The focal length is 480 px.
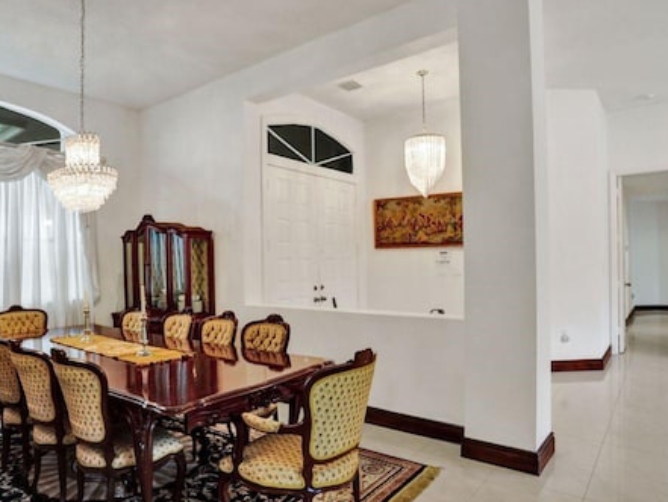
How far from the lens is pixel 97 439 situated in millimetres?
2142

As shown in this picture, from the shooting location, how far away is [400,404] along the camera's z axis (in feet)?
12.5

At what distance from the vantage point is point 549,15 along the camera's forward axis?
4.04 metres

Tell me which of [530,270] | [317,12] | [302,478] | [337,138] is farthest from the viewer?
[337,138]

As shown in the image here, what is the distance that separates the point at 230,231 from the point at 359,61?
6.74ft

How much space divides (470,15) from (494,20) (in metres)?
0.17

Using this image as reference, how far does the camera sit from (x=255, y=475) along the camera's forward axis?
2078 millimetres

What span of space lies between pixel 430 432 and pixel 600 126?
4593mm

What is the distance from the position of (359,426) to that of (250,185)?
10.6 ft

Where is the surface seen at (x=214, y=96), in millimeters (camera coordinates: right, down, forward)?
(-1305, -1667, 5061)

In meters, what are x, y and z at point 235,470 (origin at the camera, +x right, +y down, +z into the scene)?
(-0.46, 1.02, 2.16)

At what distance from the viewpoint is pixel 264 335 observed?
331 cm

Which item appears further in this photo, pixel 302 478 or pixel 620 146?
pixel 620 146

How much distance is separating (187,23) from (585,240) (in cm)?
491

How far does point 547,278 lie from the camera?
11.1 feet

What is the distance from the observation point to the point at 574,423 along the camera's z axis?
403cm

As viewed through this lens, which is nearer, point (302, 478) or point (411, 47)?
point (302, 478)

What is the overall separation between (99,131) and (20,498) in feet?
13.5

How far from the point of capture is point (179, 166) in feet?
17.6

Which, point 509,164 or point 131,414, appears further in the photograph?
point 509,164

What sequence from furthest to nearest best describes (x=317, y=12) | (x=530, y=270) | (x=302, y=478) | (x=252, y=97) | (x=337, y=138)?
(x=337, y=138) > (x=252, y=97) > (x=317, y=12) > (x=530, y=270) > (x=302, y=478)

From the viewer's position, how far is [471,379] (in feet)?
10.8

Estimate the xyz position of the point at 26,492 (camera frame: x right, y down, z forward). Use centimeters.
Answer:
(-180, 141, 258)
